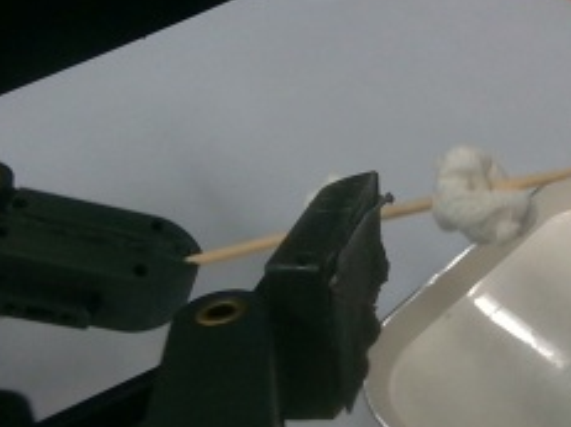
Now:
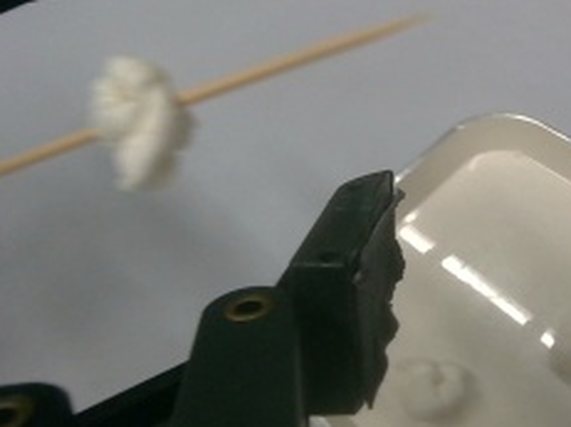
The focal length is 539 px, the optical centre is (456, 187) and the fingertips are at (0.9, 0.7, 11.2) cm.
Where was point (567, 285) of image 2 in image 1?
out of view
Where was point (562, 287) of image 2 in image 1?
out of view
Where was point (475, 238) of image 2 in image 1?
[541, 294]
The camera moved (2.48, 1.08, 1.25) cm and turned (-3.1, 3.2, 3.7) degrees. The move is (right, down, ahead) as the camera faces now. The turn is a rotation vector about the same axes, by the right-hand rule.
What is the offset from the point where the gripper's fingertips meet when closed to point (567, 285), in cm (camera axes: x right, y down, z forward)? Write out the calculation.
Match in image 1: out of view, so can't triangulate
Depth: about 21.2 cm
Right of the camera = (x - centre x) * depth / focal length = (567 - 456) * 21.2 / 539 = 4.4 cm
Down from the camera = (y - centre y) * depth / focal length = (285 - 187) * 21.2 / 539 = 3.9 cm
From the fingertips = (right, down, depth) - fingertips = (4.4, 3.9, 21.2) - (0.9, 0.7, 11.2) = (3.5, 3.2, 10.0) cm
Between the fingers? no
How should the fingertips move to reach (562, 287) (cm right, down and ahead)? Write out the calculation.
Match in image 1: out of view, so can't triangulate
Depth: about 21.2 cm
Right of the camera = (x - centre x) * depth / focal length = (562 - 456) * 21.2 / 539 = 4.2 cm
Down from the camera = (y - centre y) * depth / focal length = (287 - 187) * 21.2 / 539 = 3.9 cm
From the fingertips = (right, down, depth) - fingertips = (4.2, 3.9, 21.2) - (0.9, 0.7, 11.2) = (3.3, 3.2, 10.0) cm
Between the fingers? no
